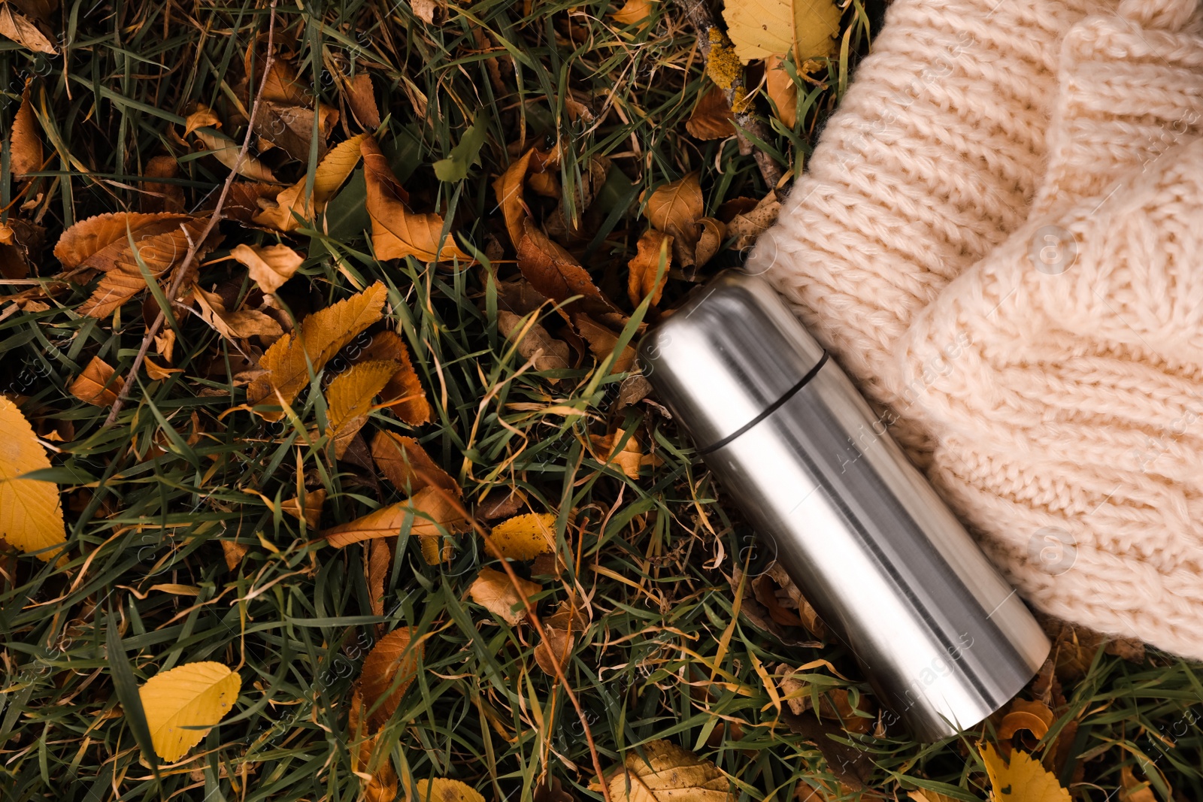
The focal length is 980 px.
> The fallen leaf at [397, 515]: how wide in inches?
Somewhere near 1.2 in.
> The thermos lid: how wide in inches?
Somewhere near 2.8 in.
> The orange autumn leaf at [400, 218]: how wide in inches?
Somewhere near 1.3 in.
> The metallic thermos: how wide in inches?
Somewhere near 2.9 in.
